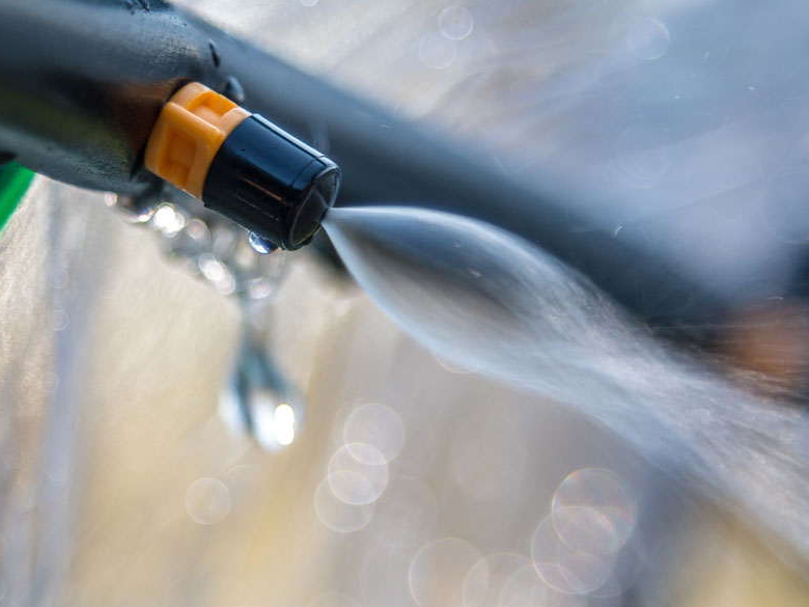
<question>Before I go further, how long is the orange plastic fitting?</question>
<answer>About 0.010 metres</answer>
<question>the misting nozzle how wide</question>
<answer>About 0.010 metres</answer>
